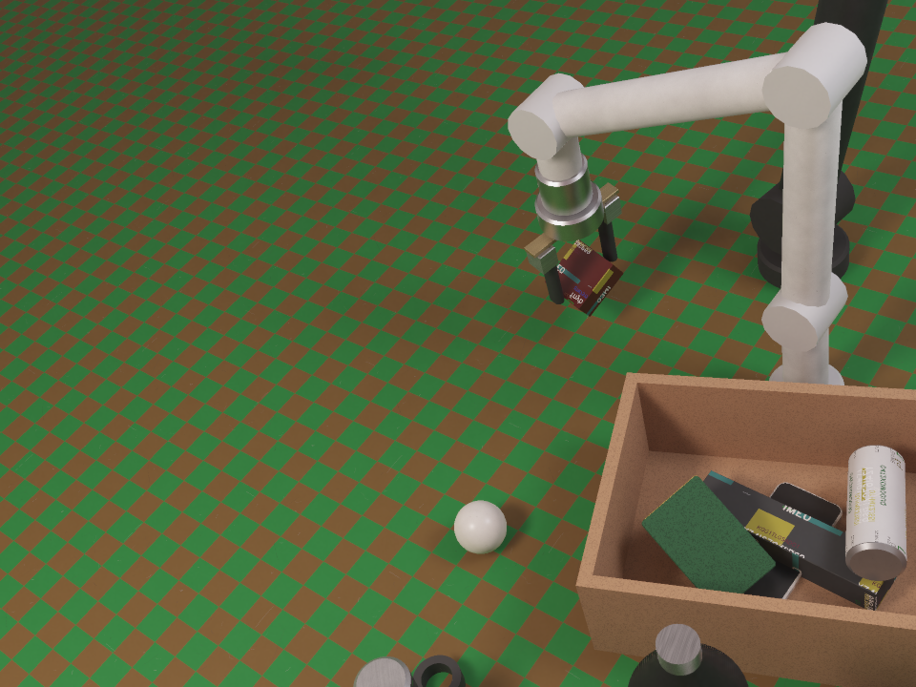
How far is the box @ (799, 542) from me, looking through this camera in cm? Answer in a sentence.
It's about 108.8 cm away.

Range to the ball @ (480, 527) in cm? Tell me briefly.
Somewhere near 117.2 cm.

For the point at (634, 617) and the point at (300, 46), which is farther from the camera? Tell me briefly.
Looks like the point at (300, 46).

depth from camera for the can @ (876, 513)
Report lengths in cm. Answer in a sentence.
I'd estimate 103.5 cm.

Estimate depth: the point at (798, 555). Report lengths in cm. Tell me briefly.
Maybe 107.8 cm.

